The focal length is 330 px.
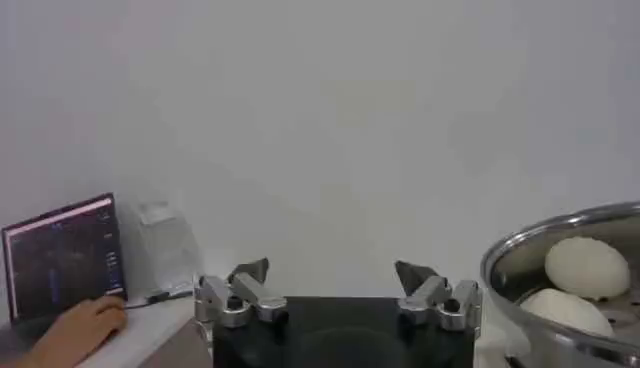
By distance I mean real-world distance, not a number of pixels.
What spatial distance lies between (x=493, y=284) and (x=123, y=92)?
81.8 centimetres

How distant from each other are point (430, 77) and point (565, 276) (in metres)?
0.389

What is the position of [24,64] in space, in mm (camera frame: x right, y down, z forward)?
(-714, -292, 799)

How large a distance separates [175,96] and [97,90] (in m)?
0.207

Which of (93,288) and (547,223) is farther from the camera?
(93,288)

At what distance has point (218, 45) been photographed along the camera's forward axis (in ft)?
2.261

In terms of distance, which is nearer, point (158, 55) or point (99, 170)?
point (158, 55)

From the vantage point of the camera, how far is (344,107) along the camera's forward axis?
652mm

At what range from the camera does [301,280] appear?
2.416 feet

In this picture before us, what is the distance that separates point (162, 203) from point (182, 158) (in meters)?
0.110

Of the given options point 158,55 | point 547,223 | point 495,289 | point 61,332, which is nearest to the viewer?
point 495,289

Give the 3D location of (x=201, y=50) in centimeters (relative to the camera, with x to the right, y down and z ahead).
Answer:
(-24.8, -28.5, 69.9)

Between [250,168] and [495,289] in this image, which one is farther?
[250,168]

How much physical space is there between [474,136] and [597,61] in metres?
0.216

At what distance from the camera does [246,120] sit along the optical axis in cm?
70.2

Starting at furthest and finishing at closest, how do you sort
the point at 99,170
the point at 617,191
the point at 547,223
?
the point at 99,170, the point at 617,191, the point at 547,223

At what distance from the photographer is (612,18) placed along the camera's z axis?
526mm

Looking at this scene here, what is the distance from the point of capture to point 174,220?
760 millimetres

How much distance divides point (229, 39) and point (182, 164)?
0.293 m

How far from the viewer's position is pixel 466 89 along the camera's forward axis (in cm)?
59.4

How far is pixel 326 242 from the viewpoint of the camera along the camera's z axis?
0.708m

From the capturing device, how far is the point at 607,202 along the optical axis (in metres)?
0.571

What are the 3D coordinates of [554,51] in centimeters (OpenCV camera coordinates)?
(39.9, -22.4, 55.1)
